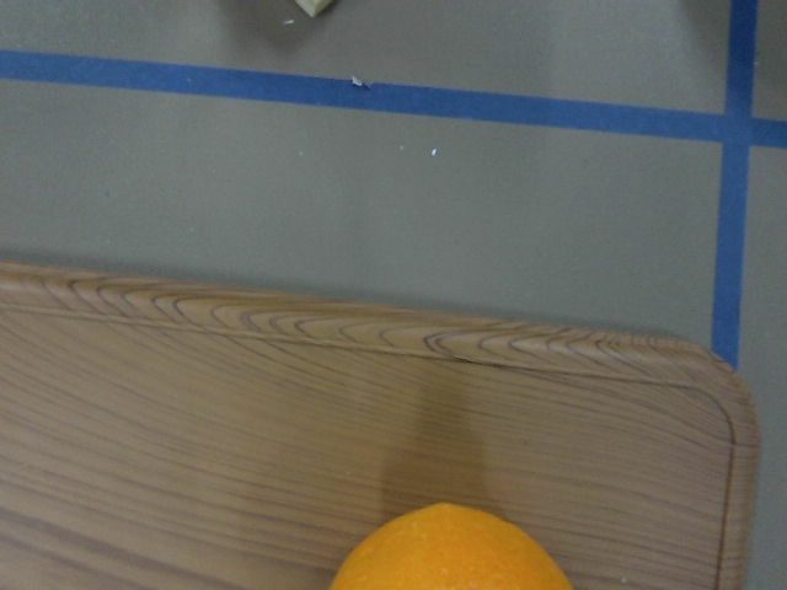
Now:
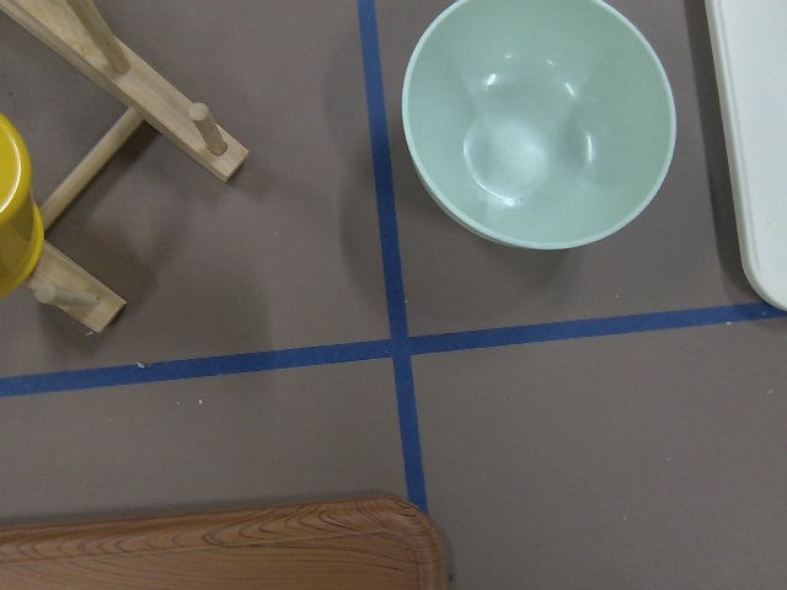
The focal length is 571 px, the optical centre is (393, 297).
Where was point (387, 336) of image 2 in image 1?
[721, 110]
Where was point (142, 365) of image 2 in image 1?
[358, 82]
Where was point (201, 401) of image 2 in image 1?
[434, 151]
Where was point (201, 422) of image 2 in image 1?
[431, 181]
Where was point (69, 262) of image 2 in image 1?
out of view
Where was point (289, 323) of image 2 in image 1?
[580, 63]
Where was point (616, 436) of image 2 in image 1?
out of view
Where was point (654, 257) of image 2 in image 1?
out of view
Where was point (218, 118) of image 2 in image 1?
out of view
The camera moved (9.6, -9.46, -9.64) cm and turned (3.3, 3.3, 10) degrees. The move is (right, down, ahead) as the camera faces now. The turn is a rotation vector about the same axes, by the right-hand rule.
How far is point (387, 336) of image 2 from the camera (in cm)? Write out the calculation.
In image 1: (721, 110)
Lens distortion: small
With the camera's turn undone = (721, 110) rotated by (-3.3, -3.3, -10) degrees = (641, 102)
Disparity in x = 641 - 387 = 254 px
Pixels from centre = 641 - 393 = 248 px
Depth = (focal length * move right - pixels from centre * move ahead) / disparity = (571 * 9.6 - 248 * (-9.64)) / 254 = (5481.6 - (-2390.72)) / 254 = 7872.32 / 254 = 31.0 cm
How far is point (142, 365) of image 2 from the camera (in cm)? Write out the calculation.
In image 1: (358, 82)
Lens distortion: small
With the camera's turn undone = (358, 82) rotated by (-3.3, -3.3, -10) degrees = (292, 129)
Disparity in y = 129 - 365 = -236 px
Pixels from centre = 129 - 297 = -168 px
Depth = (focal length * move down - pixels from centre * move ahead) / disparity = (571 * (-9.46) - (-168) * (-9.64)) / (-236) = (-5401.66 - 1619.52) / (-236) = -7021.18 / (-236) = 29.8 cm
